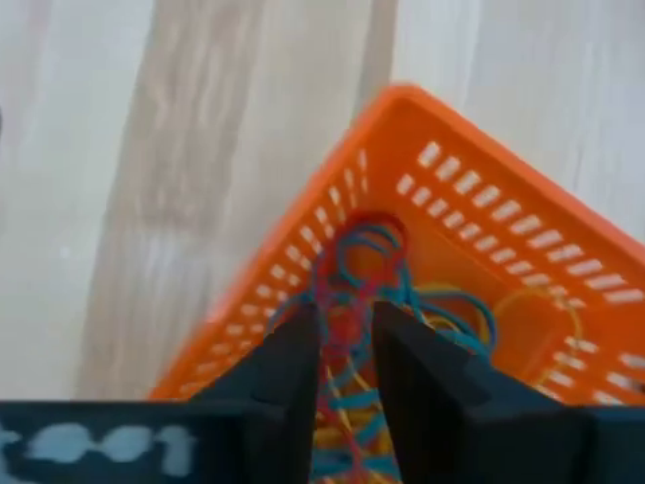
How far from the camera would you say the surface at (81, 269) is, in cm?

16.9 centimetres

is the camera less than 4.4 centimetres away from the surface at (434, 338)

no

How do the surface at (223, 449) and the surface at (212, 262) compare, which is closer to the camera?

the surface at (223, 449)

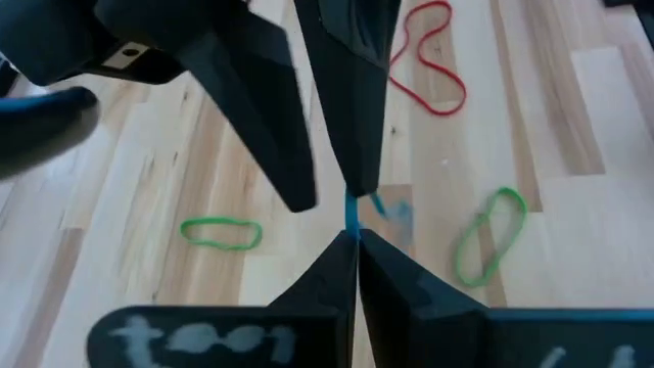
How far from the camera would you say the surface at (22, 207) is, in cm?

35.6 centimetres

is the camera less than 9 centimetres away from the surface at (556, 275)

no

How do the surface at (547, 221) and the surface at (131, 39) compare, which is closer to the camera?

the surface at (131, 39)

